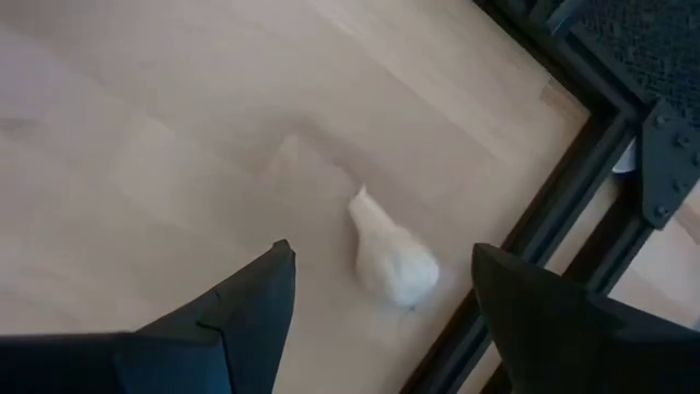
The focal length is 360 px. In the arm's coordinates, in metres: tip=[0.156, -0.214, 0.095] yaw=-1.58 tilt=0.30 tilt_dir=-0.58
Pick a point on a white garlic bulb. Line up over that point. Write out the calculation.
White garlic bulb: at (391, 261)
Where the gripper would land: (339, 210)
Error right in the image ≈ 0.024 m
Error up in the image ≈ -0.024 m
Image right, in the arm's axes = (cos(yaw), sin(yaw)) = (cos(-1.58), sin(-1.58)) = (-0.009, -1.000)
Image up, in the arm's axes = (-sin(yaw), cos(yaw)) = (1.000, -0.009)
Move = error right * image right + error up * image up = 0.024 * (-0.009, -1.000) + (-0.024) * (1.000, -0.009) = (-0.024, -0.024) m
New position = tip + move = (0.156, -0.214) + (-0.024, -0.024) = (0.132, -0.238) m
Distance to move = sqrt((-0.024)^2 + (-0.024)^2) = 0.034 m
Lined up already (within 0.02 m)? 0.034 >= 0.02, so no
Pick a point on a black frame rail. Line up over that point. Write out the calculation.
Black frame rail: at (548, 208)
Where the gripper would land: (339, 210)
Error right in the image ≈ 0.135 m
Error up in the image ≈ 0.000 m
Image right, in the arm's axes = (cos(yaw), sin(yaw)) = (cos(-1.58), sin(-1.58)) = (-0.009, -1.000)
Image up, in the arm's axes = (-sin(yaw), cos(yaw)) = (1.000, -0.009)
Move = error right * image right + error up * image up = 0.135 * (-0.009, -1.000) + 0.000 * (1.000, -0.009) = (-0.001, -0.135) m
New position = tip + move = (0.156, -0.214) + (-0.001, -0.135) = (0.155, -0.349) m
Distance to move = sqrt((-0.001)^2 + (-0.135)^2) = 0.135 m
Lined up already (within 0.02 m)? 0.135 >= 0.02, so no
